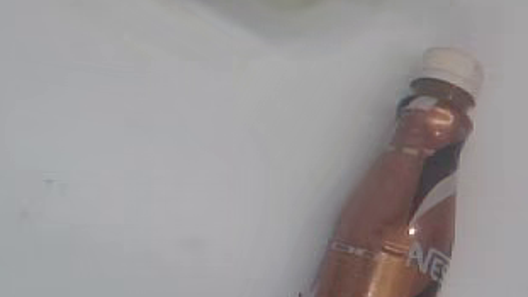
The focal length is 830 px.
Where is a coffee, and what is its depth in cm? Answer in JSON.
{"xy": [386, 260], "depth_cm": 36.5}
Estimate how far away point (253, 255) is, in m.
0.413
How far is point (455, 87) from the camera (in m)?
0.390
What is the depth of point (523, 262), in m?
0.431
